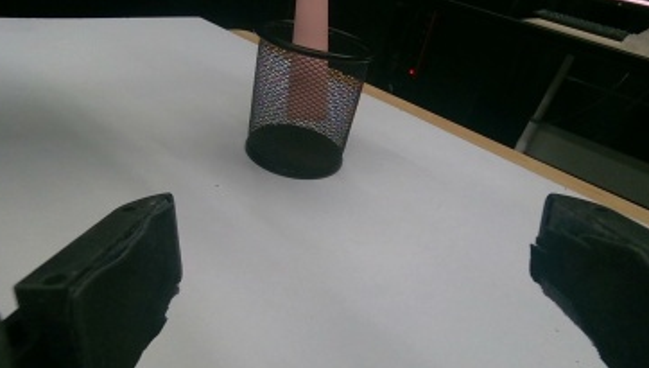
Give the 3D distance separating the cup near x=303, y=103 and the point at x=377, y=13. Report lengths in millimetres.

1542 mm

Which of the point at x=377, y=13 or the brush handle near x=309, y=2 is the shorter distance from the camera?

The brush handle near x=309, y=2

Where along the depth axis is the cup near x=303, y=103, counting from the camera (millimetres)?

271 mm

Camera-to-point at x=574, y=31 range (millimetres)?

1149 mm

